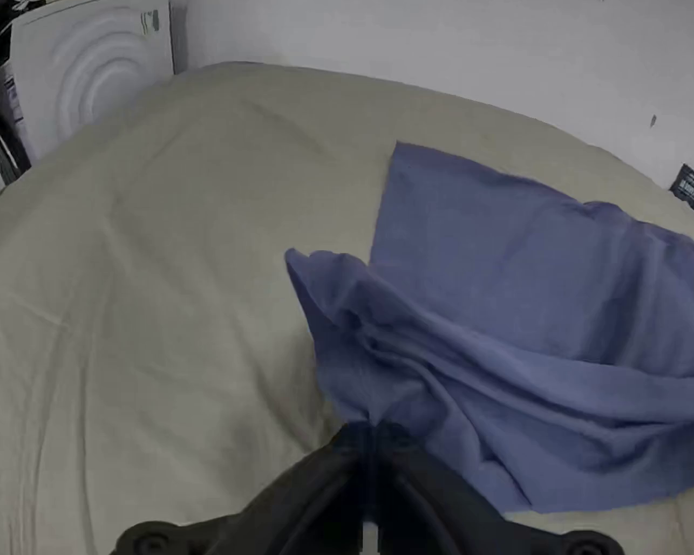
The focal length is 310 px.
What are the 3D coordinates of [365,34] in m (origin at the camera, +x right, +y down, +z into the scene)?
(0.035, -0.706, 0.711)

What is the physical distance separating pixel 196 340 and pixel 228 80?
0.697 meters

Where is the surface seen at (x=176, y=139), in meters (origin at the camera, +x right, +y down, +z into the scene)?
(-0.235, -0.190, 0.355)

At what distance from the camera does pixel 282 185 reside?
275 mm

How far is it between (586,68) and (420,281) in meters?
0.949

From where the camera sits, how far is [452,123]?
18.64 inches

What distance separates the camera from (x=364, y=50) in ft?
2.444

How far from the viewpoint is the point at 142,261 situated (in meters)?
0.205

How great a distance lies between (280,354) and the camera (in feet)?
0.540

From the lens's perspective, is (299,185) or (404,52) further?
(404,52)

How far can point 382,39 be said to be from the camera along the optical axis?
0.708m

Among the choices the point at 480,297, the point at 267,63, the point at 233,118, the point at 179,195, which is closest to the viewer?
the point at 480,297

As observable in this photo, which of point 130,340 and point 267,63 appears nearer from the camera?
point 130,340

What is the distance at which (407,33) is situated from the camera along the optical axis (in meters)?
0.679

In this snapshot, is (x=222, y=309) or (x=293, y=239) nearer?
(x=222, y=309)

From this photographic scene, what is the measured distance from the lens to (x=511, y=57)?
2.084 feet

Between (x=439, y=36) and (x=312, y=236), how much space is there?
0.822m

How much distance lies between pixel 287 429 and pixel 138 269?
0.164m

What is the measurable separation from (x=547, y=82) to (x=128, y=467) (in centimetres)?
109.3

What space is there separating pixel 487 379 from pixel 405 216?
154mm

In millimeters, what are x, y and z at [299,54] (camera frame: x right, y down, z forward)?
(-163, -694, 789)

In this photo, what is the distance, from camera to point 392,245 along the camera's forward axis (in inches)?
8.99

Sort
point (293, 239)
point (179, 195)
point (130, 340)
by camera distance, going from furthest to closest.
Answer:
1. point (179, 195)
2. point (293, 239)
3. point (130, 340)
